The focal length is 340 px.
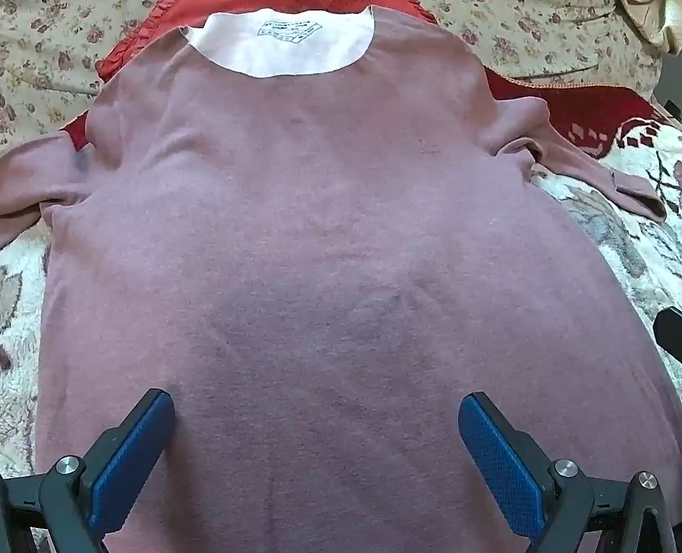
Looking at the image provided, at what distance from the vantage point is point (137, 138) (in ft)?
0.68

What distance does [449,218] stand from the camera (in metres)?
0.20

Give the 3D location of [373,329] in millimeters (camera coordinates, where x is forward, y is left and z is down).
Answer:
(147, -14, 23)

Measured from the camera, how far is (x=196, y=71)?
0.693ft

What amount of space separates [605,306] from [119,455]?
25.8cm

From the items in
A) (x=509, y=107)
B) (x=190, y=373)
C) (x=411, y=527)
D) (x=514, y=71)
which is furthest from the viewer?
(x=514, y=71)

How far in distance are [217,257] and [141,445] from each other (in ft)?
0.31

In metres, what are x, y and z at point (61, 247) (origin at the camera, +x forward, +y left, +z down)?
(0.148, 0.159, -0.020)

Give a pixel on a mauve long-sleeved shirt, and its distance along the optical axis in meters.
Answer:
(321,251), 0.169 meters

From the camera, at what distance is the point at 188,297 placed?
13.7cm

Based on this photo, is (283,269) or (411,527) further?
(283,269)

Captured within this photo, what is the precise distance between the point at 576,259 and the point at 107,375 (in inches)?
11.01

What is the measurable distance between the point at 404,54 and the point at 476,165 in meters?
0.12

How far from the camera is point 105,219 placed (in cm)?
16.0

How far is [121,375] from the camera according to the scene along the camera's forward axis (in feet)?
0.37

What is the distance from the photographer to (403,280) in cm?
16.6

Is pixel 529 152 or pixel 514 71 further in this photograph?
pixel 514 71

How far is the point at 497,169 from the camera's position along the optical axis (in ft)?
0.83
